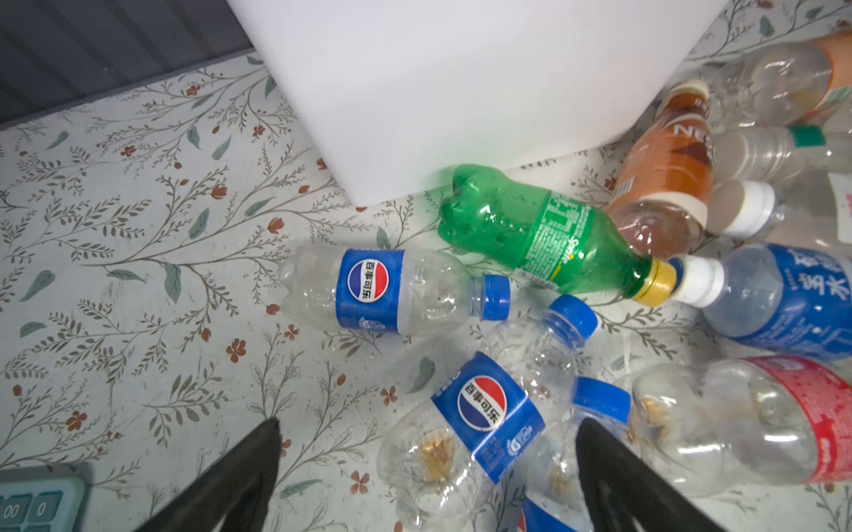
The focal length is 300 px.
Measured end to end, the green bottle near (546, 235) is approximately 157 millimeters.
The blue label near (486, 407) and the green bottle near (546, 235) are 104 millimeters apart.
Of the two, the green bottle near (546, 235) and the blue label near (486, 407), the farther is the green bottle.
